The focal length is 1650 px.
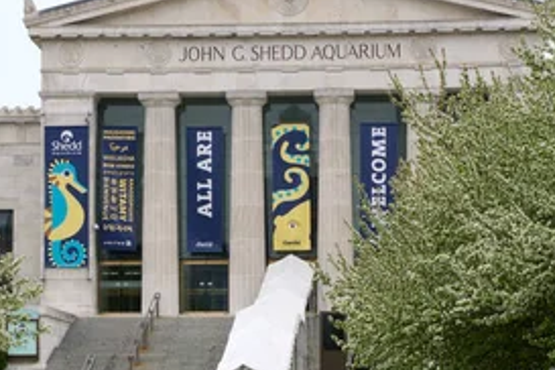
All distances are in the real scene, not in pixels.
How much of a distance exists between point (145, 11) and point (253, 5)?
15.2 ft

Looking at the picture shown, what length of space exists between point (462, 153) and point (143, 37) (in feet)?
149

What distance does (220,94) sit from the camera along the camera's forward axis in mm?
70693

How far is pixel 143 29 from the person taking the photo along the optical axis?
70659 millimetres

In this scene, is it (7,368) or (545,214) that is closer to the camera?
(545,214)

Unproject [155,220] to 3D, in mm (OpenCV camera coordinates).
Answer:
(-5110, 1489, 69049)

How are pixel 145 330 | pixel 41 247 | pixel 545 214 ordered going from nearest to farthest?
pixel 545 214 → pixel 145 330 → pixel 41 247

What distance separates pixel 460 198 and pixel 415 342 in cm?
252

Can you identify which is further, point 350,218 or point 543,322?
point 350,218

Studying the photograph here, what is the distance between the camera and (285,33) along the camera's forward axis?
7027cm

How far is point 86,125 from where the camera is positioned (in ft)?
226

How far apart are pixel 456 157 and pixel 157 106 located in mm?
44177

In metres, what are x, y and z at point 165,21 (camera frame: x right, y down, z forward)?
(-4.80, -7.02, 70.95)

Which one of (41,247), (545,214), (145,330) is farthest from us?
(41,247)

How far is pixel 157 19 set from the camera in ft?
233

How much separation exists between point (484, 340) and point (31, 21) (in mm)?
48900

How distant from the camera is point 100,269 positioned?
6937 cm

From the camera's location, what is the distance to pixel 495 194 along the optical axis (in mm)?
24078

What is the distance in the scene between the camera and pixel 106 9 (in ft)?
231

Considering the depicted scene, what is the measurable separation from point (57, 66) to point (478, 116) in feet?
151

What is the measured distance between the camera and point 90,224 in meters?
67.5

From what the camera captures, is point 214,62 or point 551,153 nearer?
point 551,153

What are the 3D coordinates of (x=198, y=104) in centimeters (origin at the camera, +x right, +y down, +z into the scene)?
(-346, -350, 7197)
